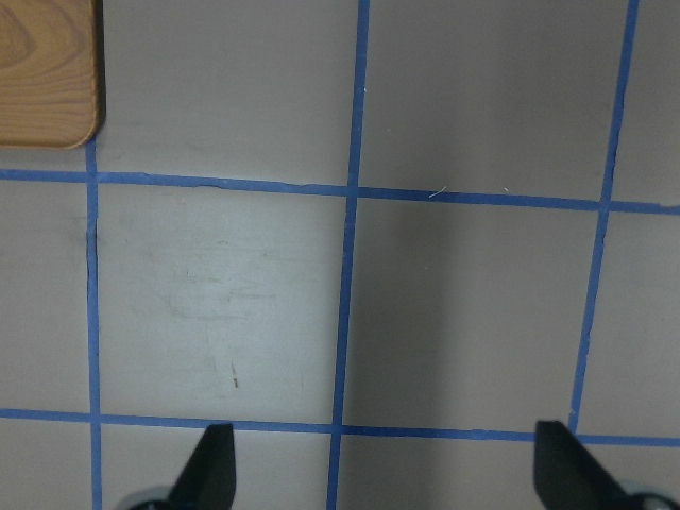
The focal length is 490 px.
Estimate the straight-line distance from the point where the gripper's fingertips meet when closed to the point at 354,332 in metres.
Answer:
0.322

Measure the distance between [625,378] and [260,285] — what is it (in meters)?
0.377

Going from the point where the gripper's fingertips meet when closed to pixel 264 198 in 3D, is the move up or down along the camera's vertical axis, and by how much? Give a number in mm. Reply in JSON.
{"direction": "up", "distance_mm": 111}

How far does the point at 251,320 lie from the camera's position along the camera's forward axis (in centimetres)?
47.8

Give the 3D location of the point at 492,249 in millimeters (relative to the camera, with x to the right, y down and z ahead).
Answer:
(142, -5, 471)

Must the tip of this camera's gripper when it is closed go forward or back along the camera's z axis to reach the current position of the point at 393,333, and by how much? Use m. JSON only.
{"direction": "forward", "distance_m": 0.322}

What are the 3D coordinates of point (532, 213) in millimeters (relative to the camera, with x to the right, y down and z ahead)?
(179, -39, 467)

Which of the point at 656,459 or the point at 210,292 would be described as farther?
the point at 656,459

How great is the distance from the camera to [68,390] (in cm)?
48.4

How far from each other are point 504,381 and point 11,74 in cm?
54.3

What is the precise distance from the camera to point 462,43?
1.448 feet

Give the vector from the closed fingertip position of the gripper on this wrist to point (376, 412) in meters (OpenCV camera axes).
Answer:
(0.020, 0.101, 0.334)

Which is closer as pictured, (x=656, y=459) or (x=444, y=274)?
(x=444, y=274)

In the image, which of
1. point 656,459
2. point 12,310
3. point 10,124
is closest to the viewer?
point 10,124

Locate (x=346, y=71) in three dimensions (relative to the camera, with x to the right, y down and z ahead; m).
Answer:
(0.002, -0.165, 0.444)

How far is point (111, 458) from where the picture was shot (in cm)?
49.7

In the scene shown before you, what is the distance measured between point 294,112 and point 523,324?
300mm

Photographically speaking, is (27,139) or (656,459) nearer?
(27,139)

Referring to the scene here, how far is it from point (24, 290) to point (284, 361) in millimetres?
257

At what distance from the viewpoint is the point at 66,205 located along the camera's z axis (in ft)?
1.499

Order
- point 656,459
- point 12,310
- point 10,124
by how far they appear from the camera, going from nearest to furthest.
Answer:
1. point 10,124
2. point 12,310
3. point 656,459

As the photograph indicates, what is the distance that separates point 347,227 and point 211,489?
355mm

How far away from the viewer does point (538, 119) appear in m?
0.453

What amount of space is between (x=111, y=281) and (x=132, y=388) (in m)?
0.109

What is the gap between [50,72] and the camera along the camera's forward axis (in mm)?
436

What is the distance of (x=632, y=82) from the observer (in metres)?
0.450

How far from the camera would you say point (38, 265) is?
465 mm
